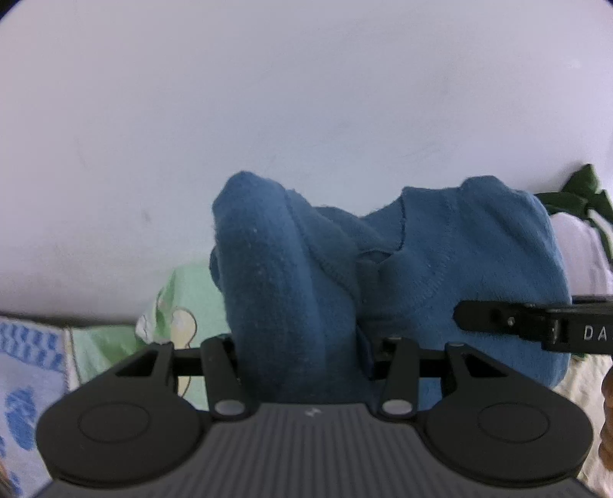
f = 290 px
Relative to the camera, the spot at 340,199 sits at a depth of 11 inches.
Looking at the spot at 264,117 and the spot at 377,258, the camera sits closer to the spot at 377,258.
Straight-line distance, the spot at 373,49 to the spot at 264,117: 4 inches.
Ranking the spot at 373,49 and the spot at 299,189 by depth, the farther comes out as the spot at 299,189.
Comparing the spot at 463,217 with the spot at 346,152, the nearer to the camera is the spot at 463,217.
